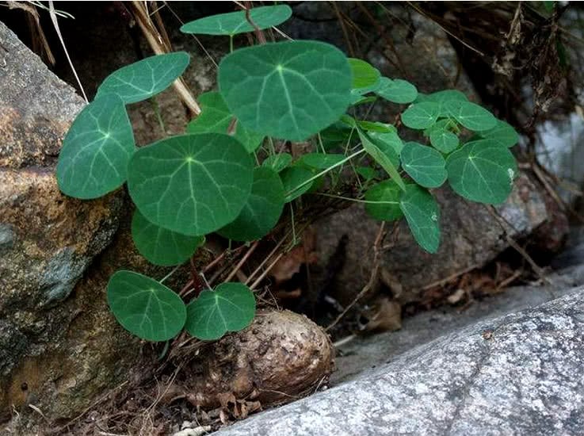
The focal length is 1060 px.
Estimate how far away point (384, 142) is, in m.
0.557
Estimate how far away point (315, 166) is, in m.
0.537
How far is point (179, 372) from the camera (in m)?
0.552
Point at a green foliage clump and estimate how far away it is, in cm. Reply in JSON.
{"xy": [276, 180], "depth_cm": 51.3}
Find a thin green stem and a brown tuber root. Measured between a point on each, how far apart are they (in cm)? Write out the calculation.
Thin green stem: pixel (326, 170), depth ≈ 53.2 cm
Brown tuber root: pixel (261, 363), depth ≈ 54.0 cm
Difference in the image plane ≈ 10.3 cm
Depth difference = 54.0 - 53.2 = 0.8 cm
Distance = √(difference in the image plane² + depth difference²) = √(10.3² + 0.8²) = 10.3 cm
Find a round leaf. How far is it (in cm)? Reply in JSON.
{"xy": [287, 87], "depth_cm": 45.9}
